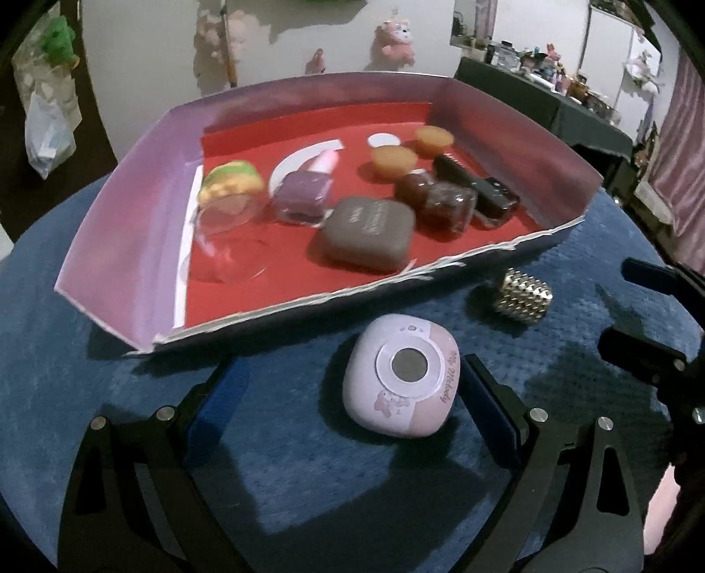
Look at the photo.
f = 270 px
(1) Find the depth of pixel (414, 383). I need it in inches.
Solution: It's 3.7 in away.
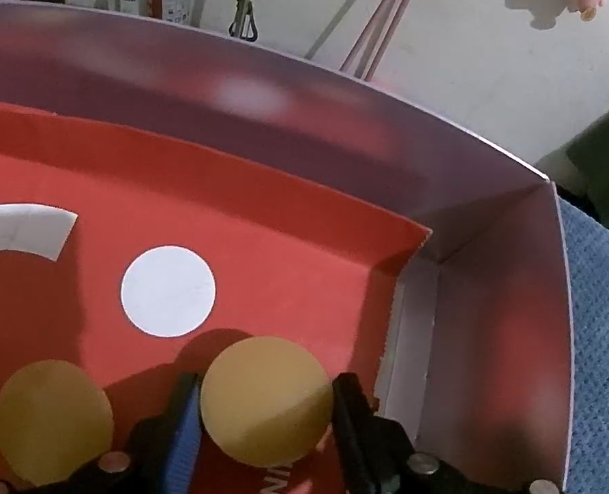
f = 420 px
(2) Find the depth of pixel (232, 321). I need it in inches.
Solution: It's 5.3 in away.
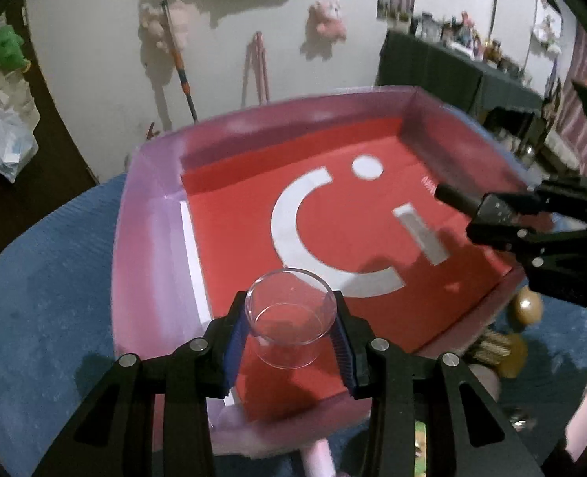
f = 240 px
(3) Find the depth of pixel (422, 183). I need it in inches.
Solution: It's 8.9 in away.
